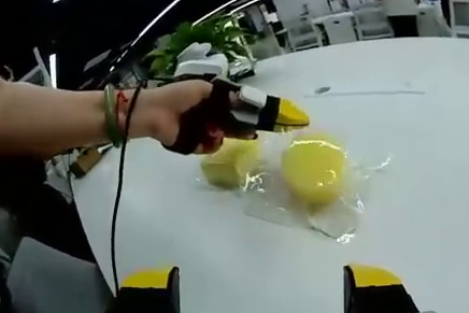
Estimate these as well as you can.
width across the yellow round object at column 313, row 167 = 7.5 centimeters
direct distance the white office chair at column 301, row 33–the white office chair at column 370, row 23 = 106.5 centimeters
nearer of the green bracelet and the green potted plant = the green bracelet
